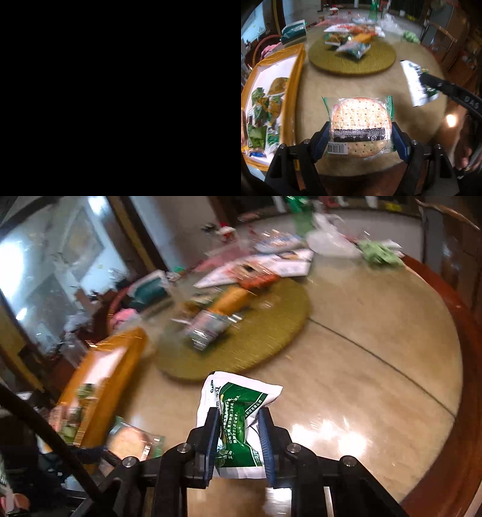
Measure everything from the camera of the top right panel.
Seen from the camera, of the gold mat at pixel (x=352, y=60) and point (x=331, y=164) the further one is the gold mat at pixel (x=352, y=60).
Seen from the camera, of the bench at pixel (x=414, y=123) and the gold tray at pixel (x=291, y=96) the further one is the bench.
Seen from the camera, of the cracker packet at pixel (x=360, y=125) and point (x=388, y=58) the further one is point (x=388, y=58).
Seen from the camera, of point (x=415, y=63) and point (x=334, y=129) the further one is point (x=415, y=63).
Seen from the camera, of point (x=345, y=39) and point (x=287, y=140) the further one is point (x=345, y=39).
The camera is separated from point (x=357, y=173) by 12.8 cm.
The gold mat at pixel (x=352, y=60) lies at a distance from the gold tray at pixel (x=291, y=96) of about 18.9 cm.
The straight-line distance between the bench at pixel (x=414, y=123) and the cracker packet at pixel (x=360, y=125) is 15.9 cm.
